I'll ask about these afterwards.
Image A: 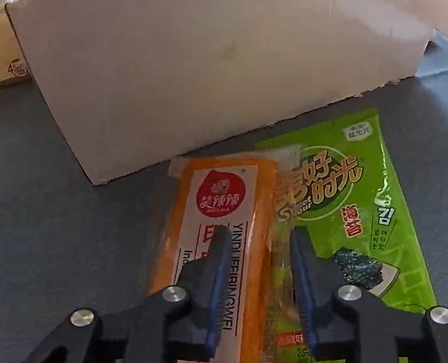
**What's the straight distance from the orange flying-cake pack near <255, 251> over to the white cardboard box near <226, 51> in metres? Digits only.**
0.094

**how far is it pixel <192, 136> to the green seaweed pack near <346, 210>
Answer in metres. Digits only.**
0.095

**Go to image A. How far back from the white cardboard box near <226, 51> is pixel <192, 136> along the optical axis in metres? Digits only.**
0.040

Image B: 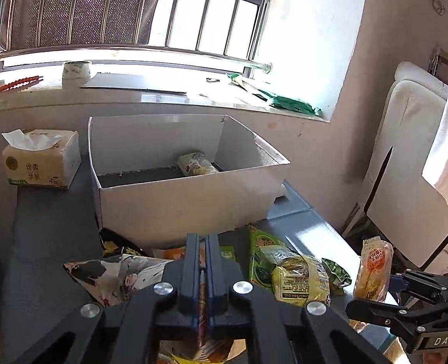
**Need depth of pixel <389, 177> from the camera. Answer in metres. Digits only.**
0.711

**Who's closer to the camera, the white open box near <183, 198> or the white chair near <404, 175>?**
white open box

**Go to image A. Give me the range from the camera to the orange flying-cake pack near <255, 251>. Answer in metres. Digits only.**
0.131

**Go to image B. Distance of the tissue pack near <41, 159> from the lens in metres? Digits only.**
0.305

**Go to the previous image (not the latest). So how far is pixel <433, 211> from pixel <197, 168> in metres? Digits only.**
0.147

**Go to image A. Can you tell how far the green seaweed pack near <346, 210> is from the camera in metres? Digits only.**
0.132

